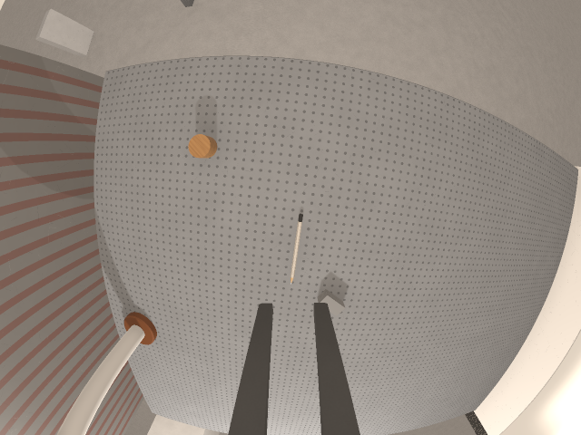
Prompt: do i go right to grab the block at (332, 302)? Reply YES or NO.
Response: YES

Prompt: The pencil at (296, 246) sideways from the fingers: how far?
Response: Right by 8 mm

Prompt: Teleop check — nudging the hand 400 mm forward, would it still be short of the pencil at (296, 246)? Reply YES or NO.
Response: NO

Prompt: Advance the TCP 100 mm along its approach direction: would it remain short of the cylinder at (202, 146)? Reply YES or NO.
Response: YES

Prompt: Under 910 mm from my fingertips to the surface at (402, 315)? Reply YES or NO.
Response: YES

